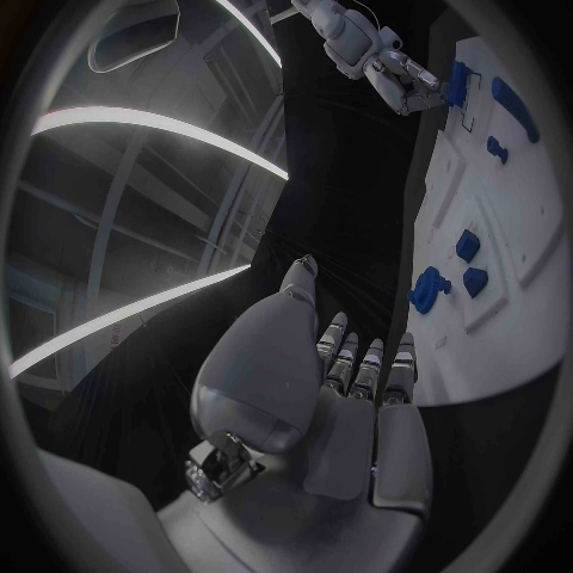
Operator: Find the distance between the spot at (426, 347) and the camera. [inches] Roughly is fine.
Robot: 6
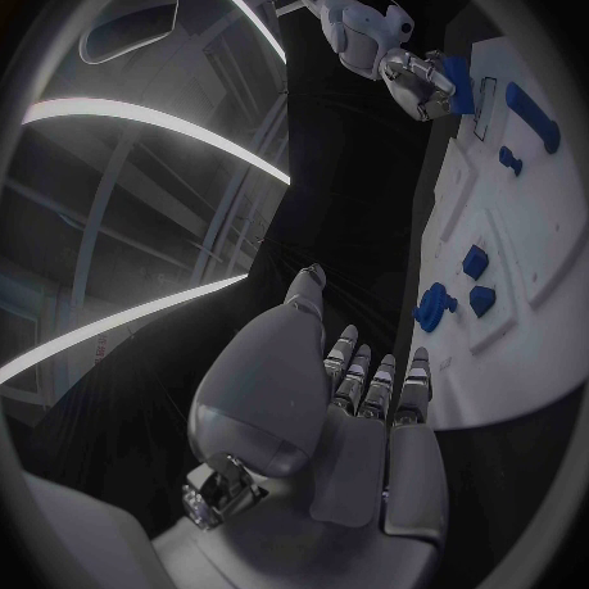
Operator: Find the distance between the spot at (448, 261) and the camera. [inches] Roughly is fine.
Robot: 7
